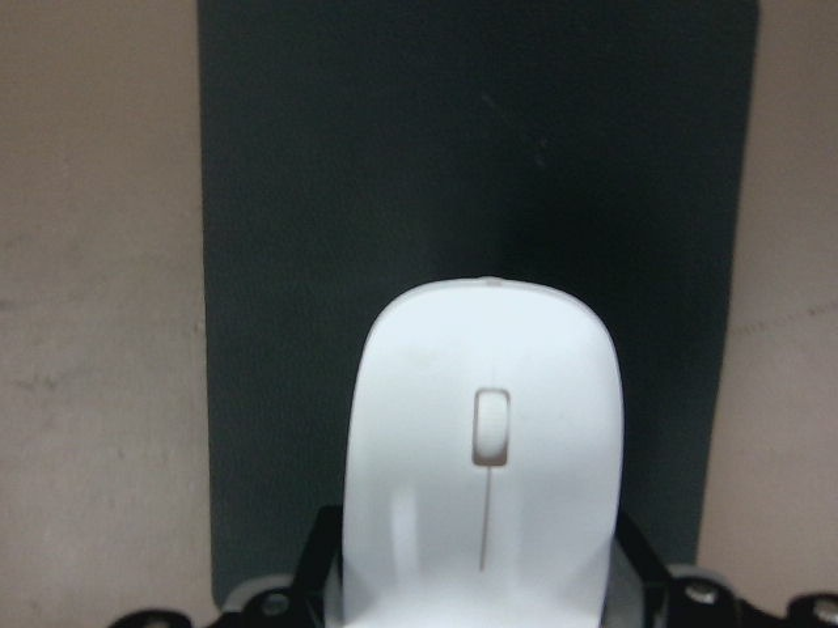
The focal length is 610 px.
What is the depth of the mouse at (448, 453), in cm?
12.9
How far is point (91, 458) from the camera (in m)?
0.194
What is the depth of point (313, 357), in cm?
19.1
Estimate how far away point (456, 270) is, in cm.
18.7
